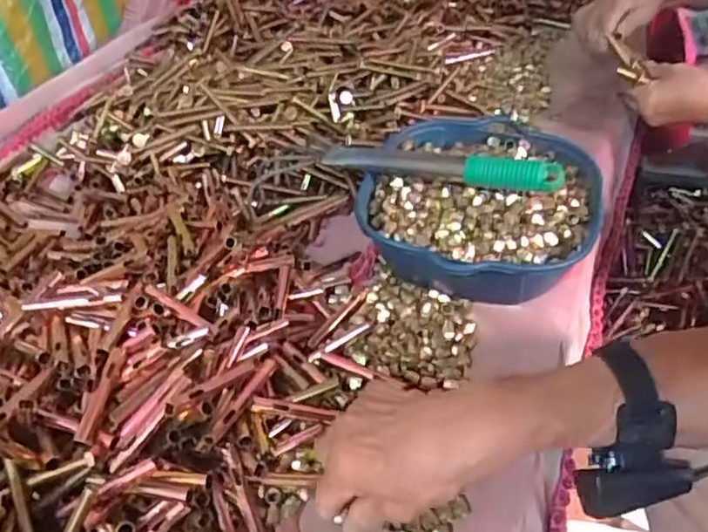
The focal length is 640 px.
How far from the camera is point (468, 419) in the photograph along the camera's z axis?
1.309ft

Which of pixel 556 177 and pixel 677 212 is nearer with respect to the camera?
pixel 556 177

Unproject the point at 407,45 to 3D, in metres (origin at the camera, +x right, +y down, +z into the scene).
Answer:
(0.080, -0.331, 0.956)

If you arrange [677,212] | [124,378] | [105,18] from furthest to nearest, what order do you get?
[105,18] > [677,212] > [124,378]

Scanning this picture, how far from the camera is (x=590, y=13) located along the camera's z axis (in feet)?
2.91

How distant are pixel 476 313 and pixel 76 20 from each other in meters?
0.99

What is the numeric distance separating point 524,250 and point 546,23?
653mm

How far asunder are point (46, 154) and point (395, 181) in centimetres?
56.9

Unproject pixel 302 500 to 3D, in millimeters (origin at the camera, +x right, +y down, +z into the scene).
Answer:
(-40, 181, 491)

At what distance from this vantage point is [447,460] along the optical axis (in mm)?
391

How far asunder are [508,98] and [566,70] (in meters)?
0.15

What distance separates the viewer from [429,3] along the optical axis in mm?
1048

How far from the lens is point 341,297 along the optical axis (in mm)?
638

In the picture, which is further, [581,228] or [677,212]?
[677,212]

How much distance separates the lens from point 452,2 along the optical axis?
41.83 inches

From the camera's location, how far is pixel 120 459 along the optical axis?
463 millimetres

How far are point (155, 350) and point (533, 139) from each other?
0.44 m

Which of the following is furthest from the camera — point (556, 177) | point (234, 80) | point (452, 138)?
point (234, 80)

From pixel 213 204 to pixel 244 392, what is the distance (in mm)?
245

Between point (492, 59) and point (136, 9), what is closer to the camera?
point (492, 59)

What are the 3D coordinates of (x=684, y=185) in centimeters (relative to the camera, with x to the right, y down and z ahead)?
(59.9, -14.6, 115.2)

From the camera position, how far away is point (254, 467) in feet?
1.55

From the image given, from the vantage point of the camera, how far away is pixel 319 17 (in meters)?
1.12
